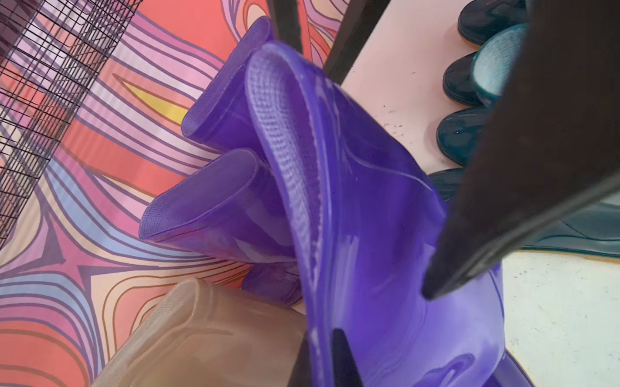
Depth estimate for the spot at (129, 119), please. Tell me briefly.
The camera is 15.9 inches from the spot at (129, 119).

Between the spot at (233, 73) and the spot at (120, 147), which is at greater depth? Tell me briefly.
The spot at (120, 147) is farther.

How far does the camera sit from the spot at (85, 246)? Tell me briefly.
Maybe 15.3 inches.

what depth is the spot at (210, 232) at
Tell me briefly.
It's 10.8 inches away.

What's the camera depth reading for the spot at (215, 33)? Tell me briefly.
18.2 inches or so.

